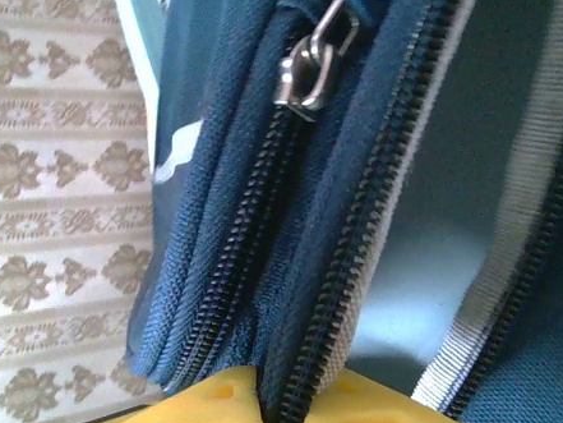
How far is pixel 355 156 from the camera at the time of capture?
0.240 feet

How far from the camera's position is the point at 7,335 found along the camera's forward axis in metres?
0.61

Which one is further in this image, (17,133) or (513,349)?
(17,133)

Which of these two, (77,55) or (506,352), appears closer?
(506,352)

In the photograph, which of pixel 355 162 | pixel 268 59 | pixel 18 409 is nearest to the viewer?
pixel 355 162

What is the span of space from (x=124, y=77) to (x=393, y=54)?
0.67 metres

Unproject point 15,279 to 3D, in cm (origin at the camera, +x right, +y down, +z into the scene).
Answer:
(-33.0, 8.4, 61.2)

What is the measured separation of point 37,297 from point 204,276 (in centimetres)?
60.9

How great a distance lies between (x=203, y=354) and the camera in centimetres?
10.0

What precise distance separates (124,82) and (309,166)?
2.138 ft

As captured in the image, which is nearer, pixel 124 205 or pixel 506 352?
pixel 506 352

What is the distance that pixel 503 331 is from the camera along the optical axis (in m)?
0.10

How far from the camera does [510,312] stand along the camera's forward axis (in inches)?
3.91

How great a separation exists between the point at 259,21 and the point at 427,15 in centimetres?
3.8

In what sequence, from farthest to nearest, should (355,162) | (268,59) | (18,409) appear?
(18,409), (268,59), (355,162)

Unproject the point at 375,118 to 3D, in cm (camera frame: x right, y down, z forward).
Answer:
(1.4, -1.3, 7.2)

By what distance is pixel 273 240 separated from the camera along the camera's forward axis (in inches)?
3.90

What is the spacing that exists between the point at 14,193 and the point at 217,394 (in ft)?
2.05

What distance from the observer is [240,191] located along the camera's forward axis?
0.10m

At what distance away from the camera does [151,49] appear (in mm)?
413

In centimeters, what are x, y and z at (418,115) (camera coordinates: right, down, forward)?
(1.9, -1.4, 7.1)

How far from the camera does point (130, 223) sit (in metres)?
0.69

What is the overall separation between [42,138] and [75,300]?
0.21m
